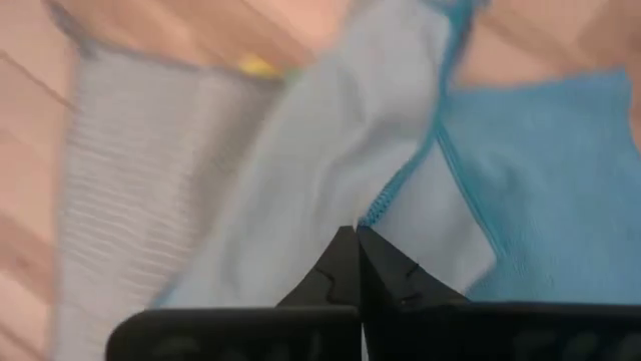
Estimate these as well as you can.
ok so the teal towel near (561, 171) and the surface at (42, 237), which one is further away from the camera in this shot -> the surface at (42, 237)
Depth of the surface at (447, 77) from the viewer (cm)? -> 19.1 cm
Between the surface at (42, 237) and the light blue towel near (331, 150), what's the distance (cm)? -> 21.8 cm
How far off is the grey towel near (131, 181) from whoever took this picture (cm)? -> 21.7 cm
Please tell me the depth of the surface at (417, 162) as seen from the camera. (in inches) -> 7.3 in
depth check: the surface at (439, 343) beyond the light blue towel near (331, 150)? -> no
